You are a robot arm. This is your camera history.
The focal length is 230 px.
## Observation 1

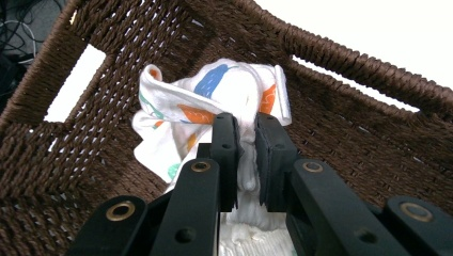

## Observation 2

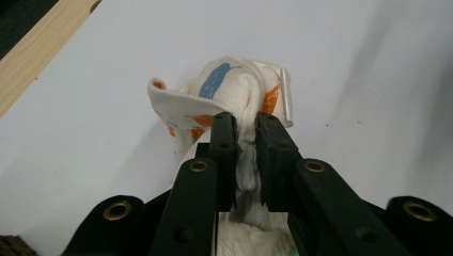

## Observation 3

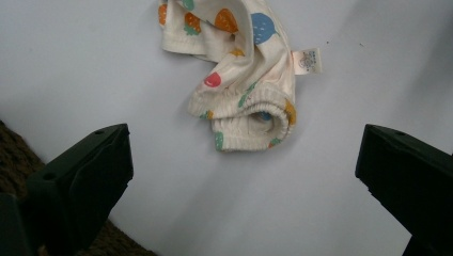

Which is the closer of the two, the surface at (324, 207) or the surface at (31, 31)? I'd say the surface at (324, 207).
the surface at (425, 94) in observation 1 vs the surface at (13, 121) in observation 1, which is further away the surface at (13, 121) in observation 1
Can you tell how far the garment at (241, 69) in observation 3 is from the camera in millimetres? Approximately 185 mm.
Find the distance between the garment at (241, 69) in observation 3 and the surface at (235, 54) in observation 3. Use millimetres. Somewhere around 20 mm.
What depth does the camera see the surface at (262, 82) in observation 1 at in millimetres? Around 145 mm.
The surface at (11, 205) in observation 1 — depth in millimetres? Maybe 212 mm.
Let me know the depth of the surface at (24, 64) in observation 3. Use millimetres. Estimated at 222 mm.
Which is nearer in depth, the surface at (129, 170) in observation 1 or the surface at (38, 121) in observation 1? The nearer one is the surface at (38, 121) in observation 1.
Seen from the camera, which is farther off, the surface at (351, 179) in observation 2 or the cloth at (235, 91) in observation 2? That would be the surface at (351, 179) in observation 2.
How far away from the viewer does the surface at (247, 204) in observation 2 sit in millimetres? About 106 mm from the camera.
